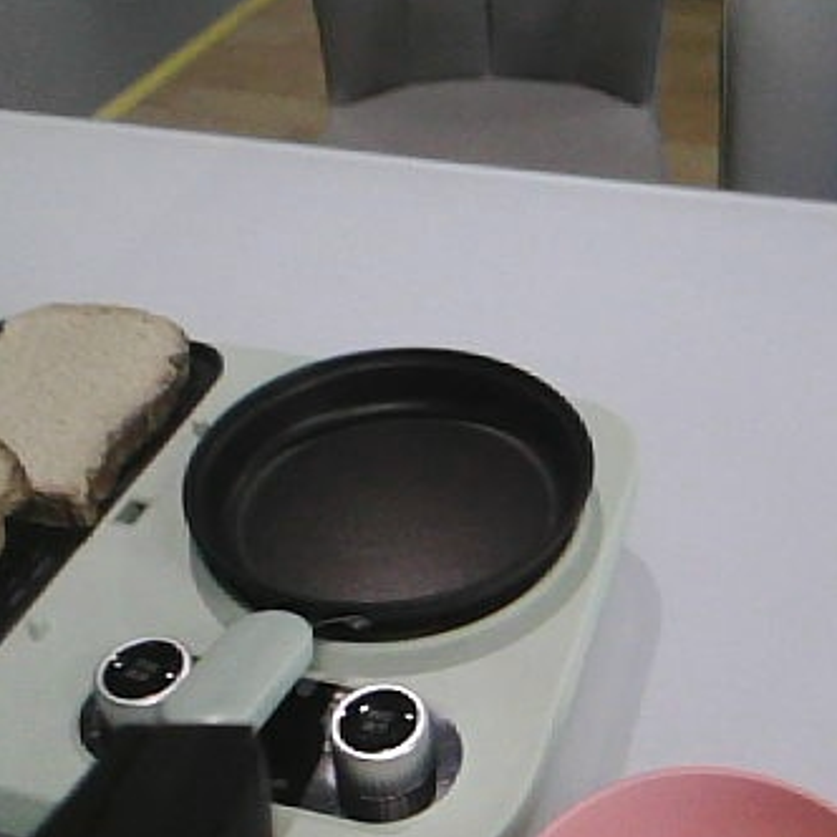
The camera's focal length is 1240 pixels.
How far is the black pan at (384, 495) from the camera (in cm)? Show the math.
True span ≈ 15.8 cm
Edges: (185, 494), (588, 494)
Span in the image = 588 - 185 = 403 px
Distance from the camera = focal length · true span / span in the image = 1240 · 15.8 / 403 = 48.6 cm
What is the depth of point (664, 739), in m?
0.487
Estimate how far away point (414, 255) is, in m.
0.784
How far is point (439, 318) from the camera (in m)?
0.727
